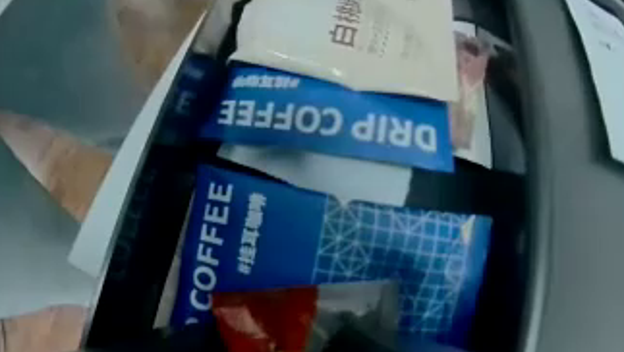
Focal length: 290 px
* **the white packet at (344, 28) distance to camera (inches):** 4.6
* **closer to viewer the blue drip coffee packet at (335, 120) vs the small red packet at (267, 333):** small red packet
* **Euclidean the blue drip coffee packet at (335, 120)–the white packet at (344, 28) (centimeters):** 4.5
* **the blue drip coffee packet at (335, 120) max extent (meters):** 0.095
